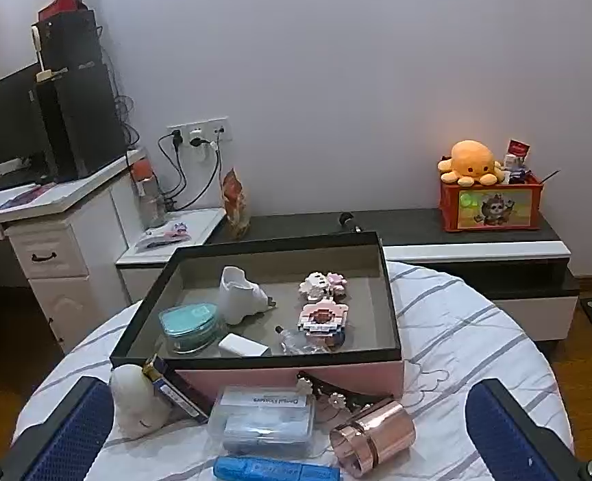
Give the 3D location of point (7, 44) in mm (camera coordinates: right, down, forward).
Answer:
(-1291, -908, 1432)

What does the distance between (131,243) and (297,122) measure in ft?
2.410

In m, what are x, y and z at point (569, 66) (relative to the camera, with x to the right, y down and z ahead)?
(0.965, -0.629, 1.176)

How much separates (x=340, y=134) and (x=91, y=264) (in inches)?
37.02

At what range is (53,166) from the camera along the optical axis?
127.3 centimetres

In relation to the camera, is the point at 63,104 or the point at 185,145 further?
the point at 185,145

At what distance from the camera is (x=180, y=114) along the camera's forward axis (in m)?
1.492

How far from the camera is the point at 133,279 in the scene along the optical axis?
137.0 centimetres

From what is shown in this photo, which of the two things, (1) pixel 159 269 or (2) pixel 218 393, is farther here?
(1) pixel 159 269

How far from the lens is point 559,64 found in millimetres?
1184

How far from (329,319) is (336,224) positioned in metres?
1.008

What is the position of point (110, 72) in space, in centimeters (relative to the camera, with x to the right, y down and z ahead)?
(-71.0, -65.8, 143.7)

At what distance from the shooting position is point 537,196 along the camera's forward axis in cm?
119.6

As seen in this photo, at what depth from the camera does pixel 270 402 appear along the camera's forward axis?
343 millimetres

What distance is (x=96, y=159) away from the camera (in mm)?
1339

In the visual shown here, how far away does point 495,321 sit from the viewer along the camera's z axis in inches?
17.08

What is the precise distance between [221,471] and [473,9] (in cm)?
144.9

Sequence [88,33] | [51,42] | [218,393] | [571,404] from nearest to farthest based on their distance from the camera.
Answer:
[218,393] → [571,404] → [51,42] → [88,33]

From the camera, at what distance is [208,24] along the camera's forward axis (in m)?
1.326

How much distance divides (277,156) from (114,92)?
0.700 m

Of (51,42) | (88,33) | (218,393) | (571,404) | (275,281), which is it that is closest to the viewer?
(218,393)

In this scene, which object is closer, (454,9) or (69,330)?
(454,9)

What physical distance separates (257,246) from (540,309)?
3.403 feet
